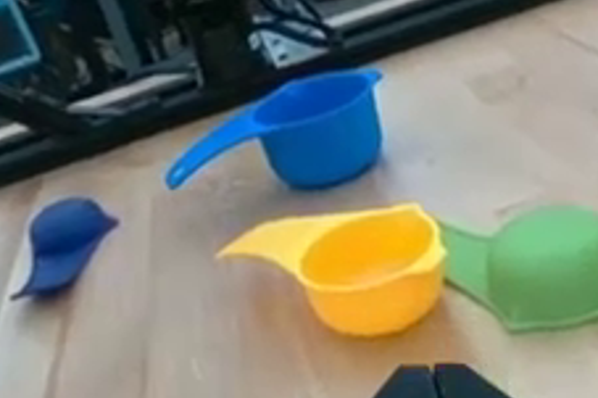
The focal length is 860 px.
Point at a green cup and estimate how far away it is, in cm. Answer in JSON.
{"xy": [546, 272], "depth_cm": 34.0}
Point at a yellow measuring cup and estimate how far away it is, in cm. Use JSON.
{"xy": [359, 256], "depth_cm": 39.5}
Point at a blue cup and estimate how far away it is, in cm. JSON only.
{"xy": [314, 125], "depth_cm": 50.0}
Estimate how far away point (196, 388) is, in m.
0.379
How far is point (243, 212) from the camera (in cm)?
52.3
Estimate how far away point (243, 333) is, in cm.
40.9
